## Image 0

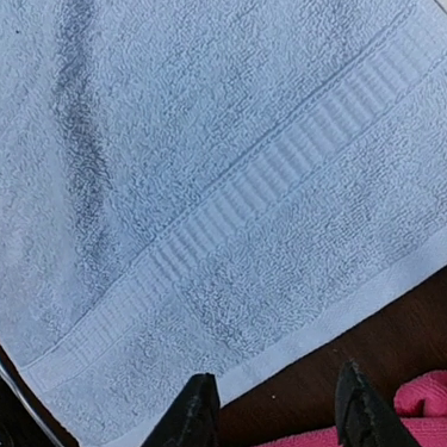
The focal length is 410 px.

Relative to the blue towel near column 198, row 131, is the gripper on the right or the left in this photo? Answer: right
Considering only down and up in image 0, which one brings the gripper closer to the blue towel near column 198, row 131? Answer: up
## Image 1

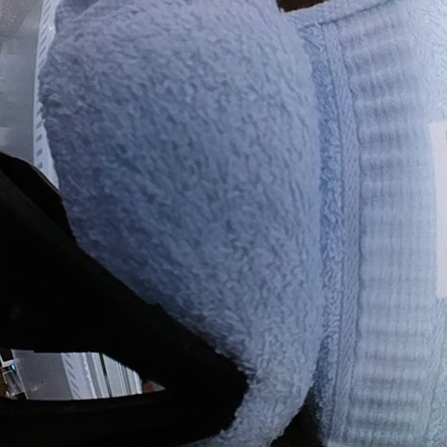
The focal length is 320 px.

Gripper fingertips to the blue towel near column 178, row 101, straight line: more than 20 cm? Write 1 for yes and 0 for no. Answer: 0
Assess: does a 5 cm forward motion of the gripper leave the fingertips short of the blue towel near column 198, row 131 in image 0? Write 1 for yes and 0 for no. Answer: 1
